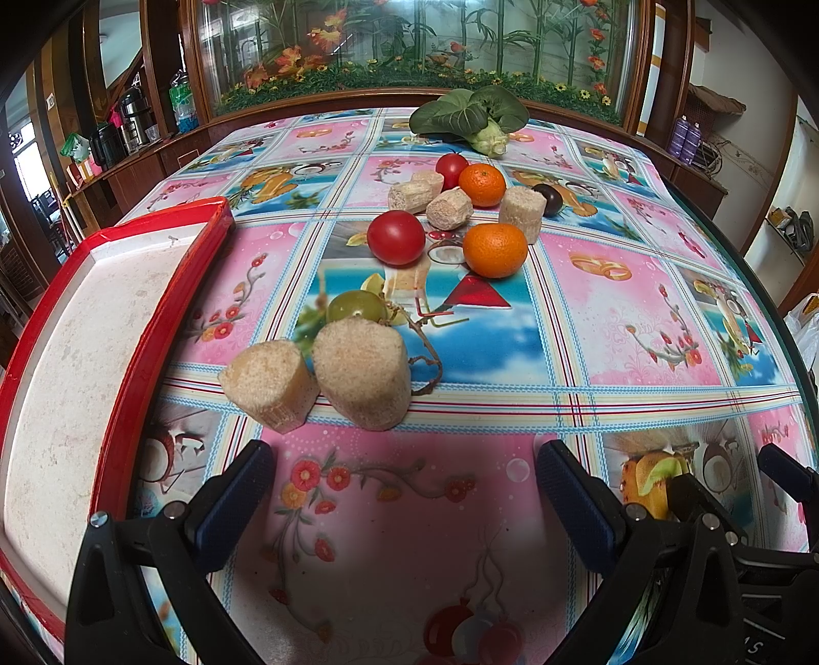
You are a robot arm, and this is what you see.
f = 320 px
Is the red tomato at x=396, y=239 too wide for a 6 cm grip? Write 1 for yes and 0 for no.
0
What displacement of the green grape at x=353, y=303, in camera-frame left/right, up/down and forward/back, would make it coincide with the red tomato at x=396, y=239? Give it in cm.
right: 2 cm, up: 4 cm and forward: 3 cm
